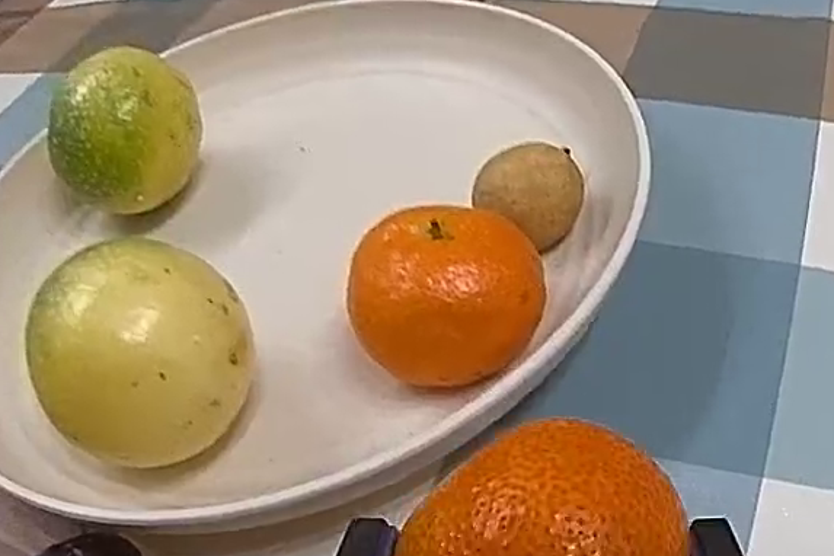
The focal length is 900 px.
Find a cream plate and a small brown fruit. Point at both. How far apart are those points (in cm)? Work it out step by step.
Cream plate: at (335, 51), depth ≈ 31.3 cm
Small brown fruit: at (526, 194), depth ≈ 22.6 cm
Difference in the image plane ≈ 9.9 cm
Depth difference = 31.3 - 22.6 = 8.7 cm
Distance = √(difference in the image plane² + depth difference²) = √(9.9² + 8.7²) = 13.2 cm
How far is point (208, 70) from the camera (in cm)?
30.8
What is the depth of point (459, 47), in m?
0.297
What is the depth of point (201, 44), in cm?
30.6
